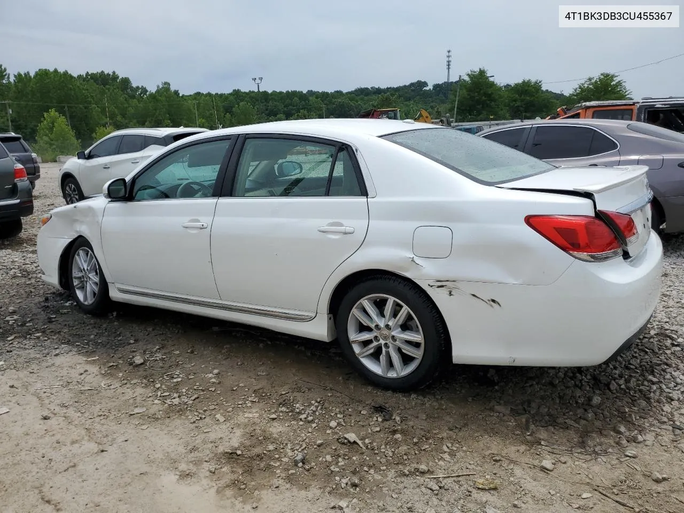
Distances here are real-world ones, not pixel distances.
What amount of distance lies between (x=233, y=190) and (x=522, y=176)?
187 cm

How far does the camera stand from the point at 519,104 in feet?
233

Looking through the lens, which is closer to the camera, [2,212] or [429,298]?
[429,298]

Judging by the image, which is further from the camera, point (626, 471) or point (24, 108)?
point (24, 108)

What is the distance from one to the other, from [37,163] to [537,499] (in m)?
15.4

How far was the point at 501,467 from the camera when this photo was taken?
268 centimetres

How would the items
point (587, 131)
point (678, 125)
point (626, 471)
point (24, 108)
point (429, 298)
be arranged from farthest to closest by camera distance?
1. point (24, 108)
2. point (678, 125)
3. point (587, 131)
4. point (429, 298)
5. point (626, 471)

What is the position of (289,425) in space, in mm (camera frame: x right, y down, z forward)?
(-285, 917, 3131)

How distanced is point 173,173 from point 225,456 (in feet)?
7.58

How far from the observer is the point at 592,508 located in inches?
94.0

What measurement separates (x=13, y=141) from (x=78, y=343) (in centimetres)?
1249

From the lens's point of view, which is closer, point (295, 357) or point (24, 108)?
point (295, 357)

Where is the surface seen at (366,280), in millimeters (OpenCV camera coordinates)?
(138, 138, 3287)

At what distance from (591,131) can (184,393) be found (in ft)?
18.7

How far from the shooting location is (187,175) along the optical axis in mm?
4348

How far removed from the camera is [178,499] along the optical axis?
2568 millimetres

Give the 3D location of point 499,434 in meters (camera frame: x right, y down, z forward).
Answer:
(0.81, 0.91, 2.96)

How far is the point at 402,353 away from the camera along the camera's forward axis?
3332mm

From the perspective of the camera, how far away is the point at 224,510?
2488mm

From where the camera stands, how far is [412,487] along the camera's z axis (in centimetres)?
258

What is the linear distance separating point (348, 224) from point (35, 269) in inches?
197

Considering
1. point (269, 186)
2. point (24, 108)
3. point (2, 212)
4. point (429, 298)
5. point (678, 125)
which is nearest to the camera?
point (429, 298)

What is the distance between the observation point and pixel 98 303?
16.0 feet
